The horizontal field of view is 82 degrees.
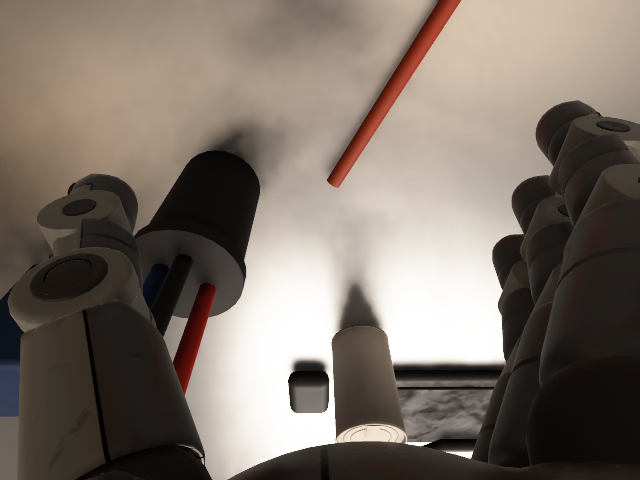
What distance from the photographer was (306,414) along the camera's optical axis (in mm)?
615

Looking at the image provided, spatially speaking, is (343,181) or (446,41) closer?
(446,41)

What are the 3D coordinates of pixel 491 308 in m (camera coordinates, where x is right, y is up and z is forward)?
(0.216, -0.086, 0.465)

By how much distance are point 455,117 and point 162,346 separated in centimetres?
30.6

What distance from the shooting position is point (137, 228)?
386 millimetres

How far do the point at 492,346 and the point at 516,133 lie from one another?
12.19 inches

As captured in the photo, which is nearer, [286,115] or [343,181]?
[286,115]

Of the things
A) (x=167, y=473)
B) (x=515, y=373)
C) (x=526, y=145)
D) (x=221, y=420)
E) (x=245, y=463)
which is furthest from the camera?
(x=245, y=463)

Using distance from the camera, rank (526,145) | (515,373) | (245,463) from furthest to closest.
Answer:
1. (245,463)
2. (526,145)
3. (515,373)

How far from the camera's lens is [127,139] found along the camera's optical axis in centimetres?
32.8

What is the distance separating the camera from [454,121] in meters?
0.321

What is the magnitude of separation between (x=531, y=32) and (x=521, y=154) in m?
0.102

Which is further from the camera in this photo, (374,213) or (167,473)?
(374,213)

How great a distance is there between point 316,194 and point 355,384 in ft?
0.714

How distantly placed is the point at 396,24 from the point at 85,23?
23.1 centimetres

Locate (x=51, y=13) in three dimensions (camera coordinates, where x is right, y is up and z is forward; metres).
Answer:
(-0.196, 0.166, 0.270)

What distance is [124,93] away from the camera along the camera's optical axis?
304 millimetres

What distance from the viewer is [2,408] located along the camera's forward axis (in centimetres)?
35.1

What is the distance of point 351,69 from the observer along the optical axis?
295mm

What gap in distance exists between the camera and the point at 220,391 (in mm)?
571

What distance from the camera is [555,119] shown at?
13.1 centimetres

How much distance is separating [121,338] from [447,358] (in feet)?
1.704

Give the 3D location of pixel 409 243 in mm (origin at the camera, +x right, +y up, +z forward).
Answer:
(97, -4, 401)
